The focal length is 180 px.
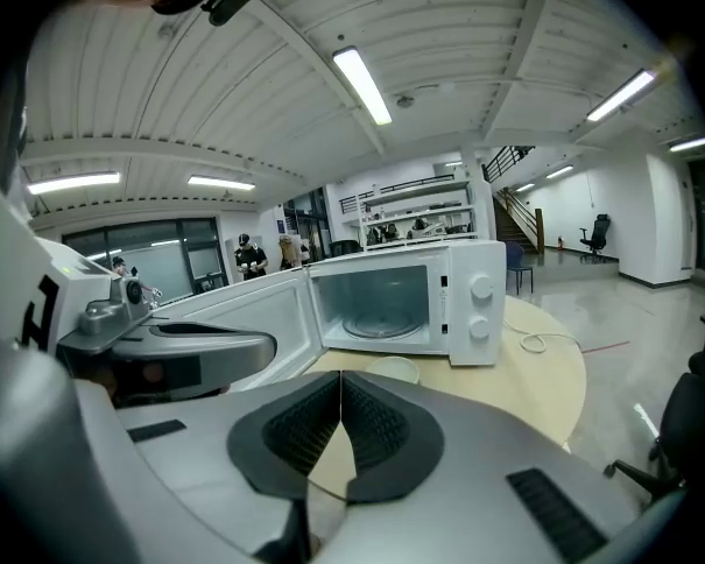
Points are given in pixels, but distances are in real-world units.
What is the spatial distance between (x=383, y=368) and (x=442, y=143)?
3.811m

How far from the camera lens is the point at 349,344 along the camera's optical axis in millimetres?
457

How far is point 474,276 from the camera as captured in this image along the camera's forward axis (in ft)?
0.907

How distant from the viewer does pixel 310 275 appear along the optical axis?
44.8cm

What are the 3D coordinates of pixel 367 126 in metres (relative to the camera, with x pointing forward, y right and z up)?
(1.985, 0.236, 2.146)

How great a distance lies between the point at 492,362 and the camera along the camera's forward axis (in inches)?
11.49

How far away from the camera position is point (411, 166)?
4.472m

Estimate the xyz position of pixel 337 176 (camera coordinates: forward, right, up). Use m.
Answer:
(3.481, -0.307, 2.281)

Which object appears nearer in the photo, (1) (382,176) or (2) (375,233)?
(2) (375,233)

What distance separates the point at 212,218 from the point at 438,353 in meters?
5.231

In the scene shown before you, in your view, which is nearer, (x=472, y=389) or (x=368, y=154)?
(x=472, y=389)

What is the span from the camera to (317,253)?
600.9 cm

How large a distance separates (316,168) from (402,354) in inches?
157.91

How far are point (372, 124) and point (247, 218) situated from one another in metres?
3.884

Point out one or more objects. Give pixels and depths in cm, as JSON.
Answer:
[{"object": "white microwave", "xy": [422, 298], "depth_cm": 60.5}, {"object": "pale round bowl", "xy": [387, 371], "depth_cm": 32.1}]

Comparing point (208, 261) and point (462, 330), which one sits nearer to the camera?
point (462, 330)

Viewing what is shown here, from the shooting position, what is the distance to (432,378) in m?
0.324

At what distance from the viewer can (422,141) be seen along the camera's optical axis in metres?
2.664
